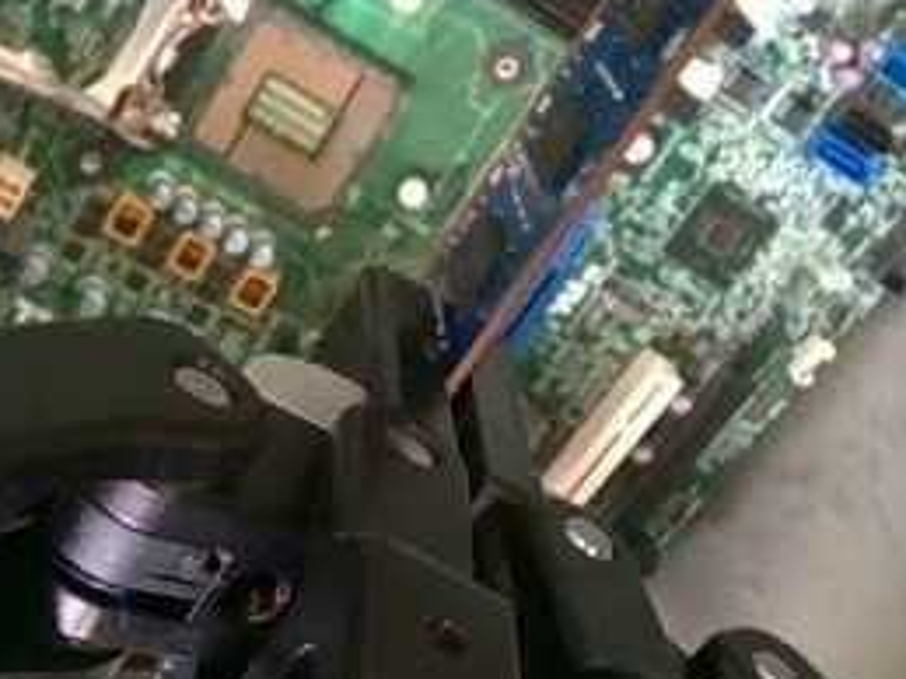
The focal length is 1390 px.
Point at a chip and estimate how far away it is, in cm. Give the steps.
Pixel: (722, 229)
Edge pixels: (695, 275), (744, 203)
Size in pixels = sqrt((744 - 695)^2 + (275 - 203)^2) = 87 px
Actual size ≈ 2.2 cm
Distance from the camera = focal length * actual size / size in pixels = 1390 * 2.2 / 87 = 35.1 cm
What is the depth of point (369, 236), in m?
0.36
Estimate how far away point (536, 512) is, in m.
0.13
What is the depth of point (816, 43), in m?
0.34
